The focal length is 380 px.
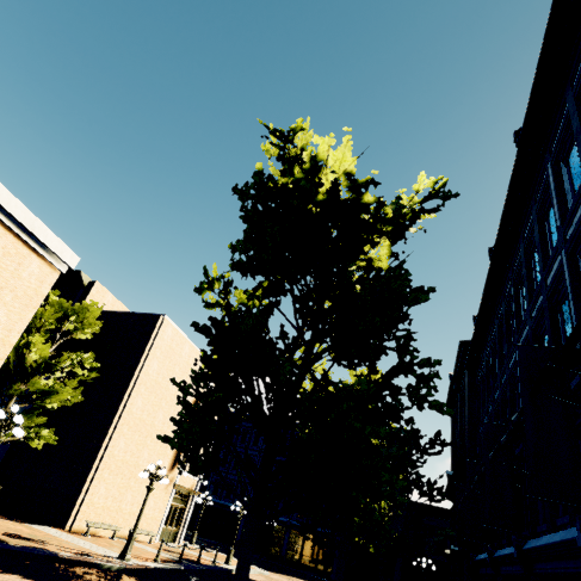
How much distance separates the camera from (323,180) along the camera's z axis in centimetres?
857

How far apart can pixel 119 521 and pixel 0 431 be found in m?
11.6

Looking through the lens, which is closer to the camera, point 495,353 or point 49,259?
point 49,259

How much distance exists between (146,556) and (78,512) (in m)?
3.96

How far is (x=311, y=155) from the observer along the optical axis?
8.45 meters

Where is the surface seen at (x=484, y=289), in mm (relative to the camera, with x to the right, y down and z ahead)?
(8236, 2, 16871)

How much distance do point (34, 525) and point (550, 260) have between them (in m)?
21.0

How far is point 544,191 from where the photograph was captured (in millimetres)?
11085

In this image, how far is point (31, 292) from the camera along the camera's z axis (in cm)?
1469

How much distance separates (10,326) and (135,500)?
12564mm

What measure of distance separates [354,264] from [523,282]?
7.03 metres

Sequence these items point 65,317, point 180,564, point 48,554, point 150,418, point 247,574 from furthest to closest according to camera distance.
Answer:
point 150,418 → point 65,317 → point 180,564 → point 48,554 → point 247,574

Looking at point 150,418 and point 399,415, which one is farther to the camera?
point 150,418

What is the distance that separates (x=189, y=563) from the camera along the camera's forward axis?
57.4ft

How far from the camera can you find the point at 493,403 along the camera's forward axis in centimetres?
1659

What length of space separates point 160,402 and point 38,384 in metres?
7.91

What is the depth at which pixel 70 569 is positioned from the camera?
416 inches

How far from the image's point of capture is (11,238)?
45.8 feet

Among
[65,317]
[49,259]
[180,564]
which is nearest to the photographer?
[49,259]

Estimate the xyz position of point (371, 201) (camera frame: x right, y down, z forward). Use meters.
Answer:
(1.76, -1.94, 8.63)

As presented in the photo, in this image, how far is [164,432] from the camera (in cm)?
2280

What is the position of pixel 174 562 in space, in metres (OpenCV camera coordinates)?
(-5.39, 12.68, 16.77)
